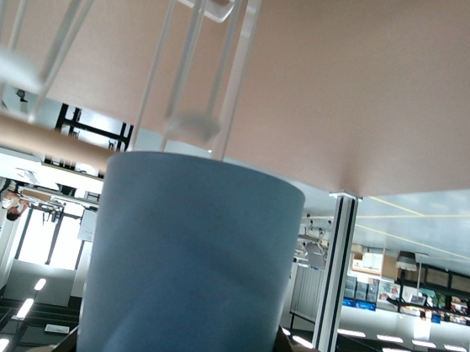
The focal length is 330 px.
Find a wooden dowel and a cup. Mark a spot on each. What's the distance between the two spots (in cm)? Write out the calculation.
Wooden dowel: at (16, 129), depth ≈ 14.7 cm
Cup: at (189, 275), depth ≈ 9.3 cm
Difference in the image plane ≈ 9.7 cm
Depth difference = 14.7 − 9.3 = 5.4 cm
Straight-line distance = √(difference in the image plane² + depth difference²) = √(9.7² + 5.4²) = 11.1 cm
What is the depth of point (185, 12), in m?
0.279
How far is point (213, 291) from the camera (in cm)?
9.5
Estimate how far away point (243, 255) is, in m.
0.097
